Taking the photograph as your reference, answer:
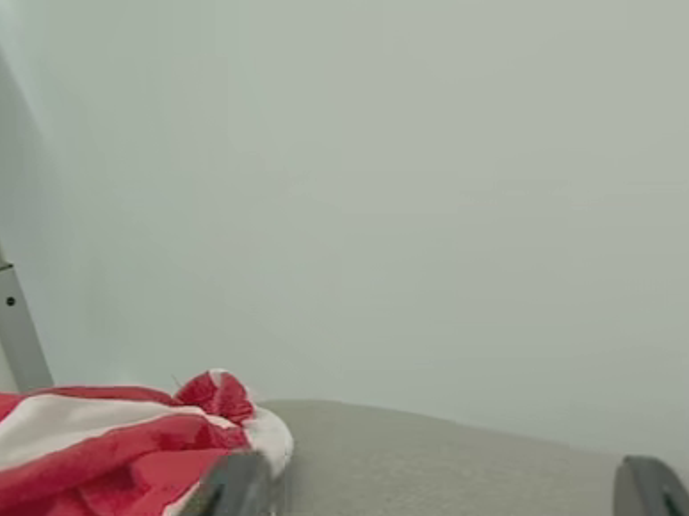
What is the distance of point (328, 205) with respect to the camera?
2.814 ft

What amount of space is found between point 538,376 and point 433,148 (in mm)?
215

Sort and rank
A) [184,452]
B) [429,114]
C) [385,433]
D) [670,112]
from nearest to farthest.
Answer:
[184,452]
[385,433]
[670,112]
[429,114]

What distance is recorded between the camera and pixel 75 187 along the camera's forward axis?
1.157 m

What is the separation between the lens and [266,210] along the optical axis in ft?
3.032

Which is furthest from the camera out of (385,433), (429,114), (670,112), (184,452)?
(429,114)

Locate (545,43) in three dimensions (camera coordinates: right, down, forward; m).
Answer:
(0.147, -0.157, 0.652)

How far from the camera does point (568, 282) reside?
69.8 cm

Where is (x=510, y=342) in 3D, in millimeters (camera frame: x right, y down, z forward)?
(144, 75, 759)

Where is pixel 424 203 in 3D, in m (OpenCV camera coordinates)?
(0.070, -0.046, 0.778)

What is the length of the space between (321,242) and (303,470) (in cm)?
43.6

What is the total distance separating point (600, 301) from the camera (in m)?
0.681

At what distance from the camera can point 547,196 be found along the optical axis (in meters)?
0.689

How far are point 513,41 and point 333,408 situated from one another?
31.8cm

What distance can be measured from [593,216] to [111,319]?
746 millimetres

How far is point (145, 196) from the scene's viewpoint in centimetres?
106.0

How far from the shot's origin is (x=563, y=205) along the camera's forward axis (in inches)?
26.75

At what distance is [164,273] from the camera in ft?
3.556

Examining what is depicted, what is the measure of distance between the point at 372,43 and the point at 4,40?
595 mm

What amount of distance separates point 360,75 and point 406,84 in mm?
51

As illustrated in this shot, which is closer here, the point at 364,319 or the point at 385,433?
the point at 385,433

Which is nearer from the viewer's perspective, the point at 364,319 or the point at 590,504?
the point at 590,504

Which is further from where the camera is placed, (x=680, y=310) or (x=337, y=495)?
(x=680, y=310)
